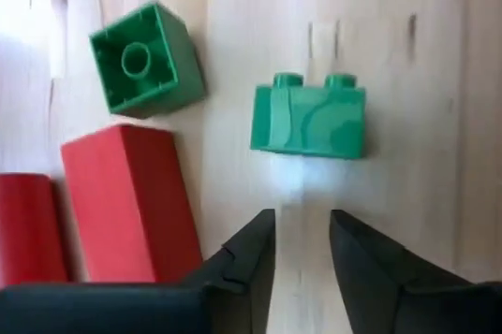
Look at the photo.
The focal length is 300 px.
<question>In a left-to-right mirrored copy of this picture, which half holds the small green plastic brick near column 142, row 47: right or left?
(A) left (B) right</question>
<answer>B</answer>
<question>Assuming x increases rightward, does the red block near column 139, row 239 have a smaller x-coordinate than the image's centre pixel?
(A) no (B) yes</question>
<answer>B</answer>
<question>From the camera's perspective, if the gripper moves sideways to knock the small green plastic brick near column 142, row 47 aside, is the gripper side farthest from the small green plastic brick near column 142, row 47 its right or left?
(A) left (B) right</question>
<answer>B</answer>
<question>To push the red block near column 139, row 239 out of the shot without it ever being centred, should the camera turn right or left?
(A) right (B) left</question>
<answer>A</answer>
